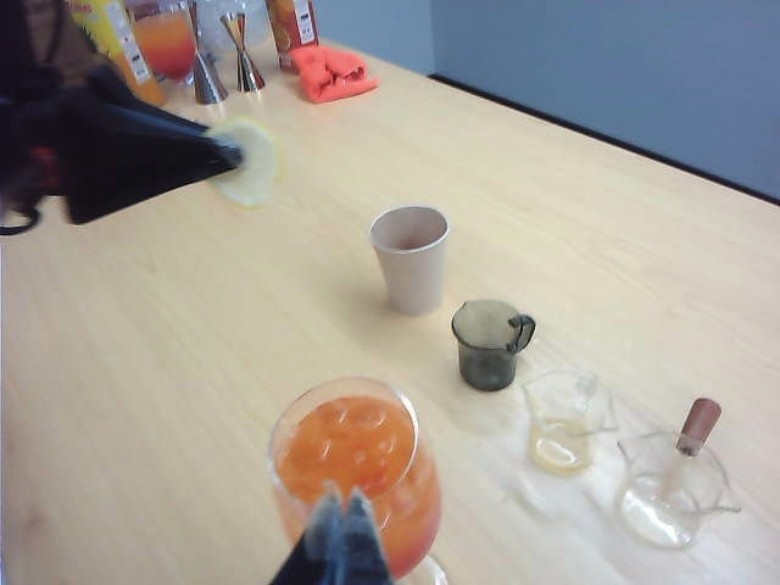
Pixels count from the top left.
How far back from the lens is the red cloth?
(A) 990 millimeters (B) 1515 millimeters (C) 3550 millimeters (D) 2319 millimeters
A
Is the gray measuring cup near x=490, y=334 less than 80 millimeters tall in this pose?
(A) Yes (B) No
A
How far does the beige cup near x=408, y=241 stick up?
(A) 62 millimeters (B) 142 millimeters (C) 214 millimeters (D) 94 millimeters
D
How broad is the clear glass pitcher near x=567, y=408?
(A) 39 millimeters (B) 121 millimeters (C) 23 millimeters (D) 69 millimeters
D
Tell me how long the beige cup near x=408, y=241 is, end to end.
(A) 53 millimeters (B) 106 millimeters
B
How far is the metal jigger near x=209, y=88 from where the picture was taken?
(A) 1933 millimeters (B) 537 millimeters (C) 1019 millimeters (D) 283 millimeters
C
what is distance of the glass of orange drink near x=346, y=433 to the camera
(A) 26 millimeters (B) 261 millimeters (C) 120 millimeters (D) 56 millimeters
B
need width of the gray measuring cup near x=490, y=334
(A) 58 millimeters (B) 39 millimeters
A
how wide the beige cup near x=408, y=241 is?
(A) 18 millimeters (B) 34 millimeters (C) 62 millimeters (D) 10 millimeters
C
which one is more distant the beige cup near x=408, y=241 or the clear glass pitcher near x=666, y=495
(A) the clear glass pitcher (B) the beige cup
B
